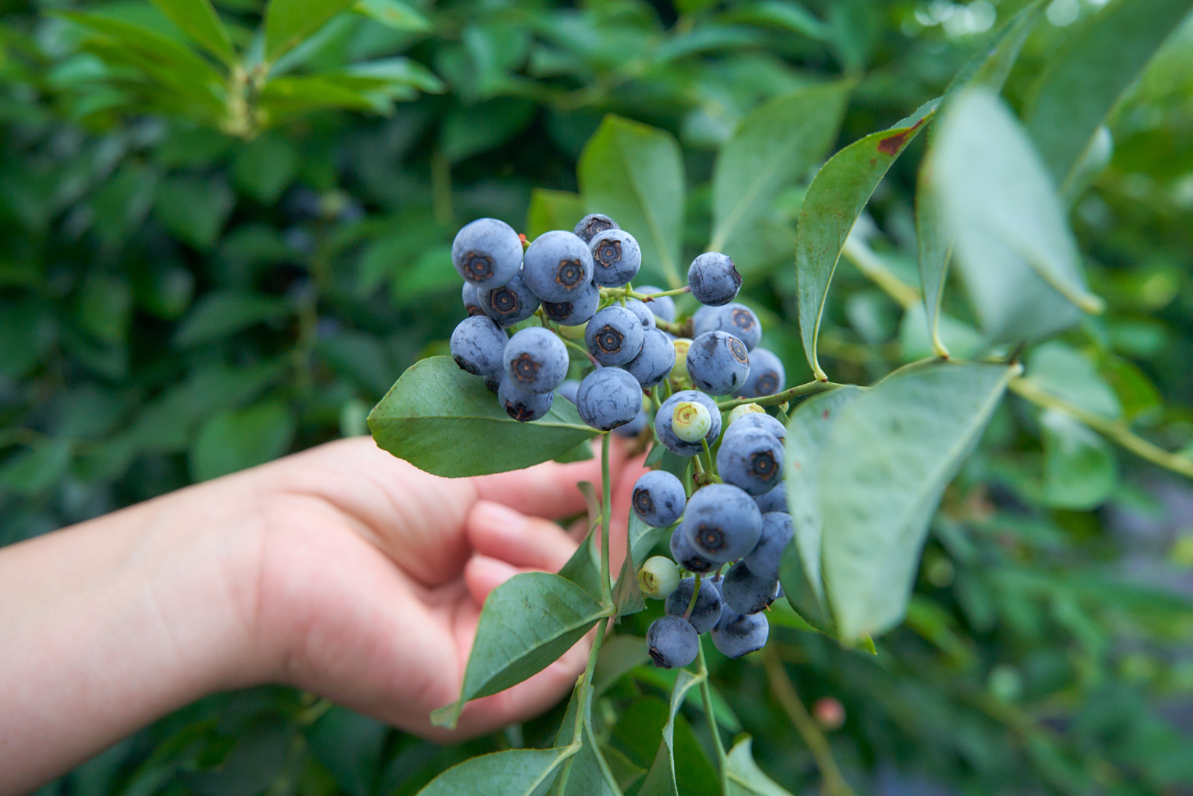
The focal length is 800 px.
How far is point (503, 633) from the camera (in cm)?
14.4
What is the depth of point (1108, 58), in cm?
11.7
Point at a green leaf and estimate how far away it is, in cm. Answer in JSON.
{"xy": [841, 215], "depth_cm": 15.3}
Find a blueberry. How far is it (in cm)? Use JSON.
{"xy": [722, 523], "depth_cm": 14.0}
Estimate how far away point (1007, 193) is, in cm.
9.9
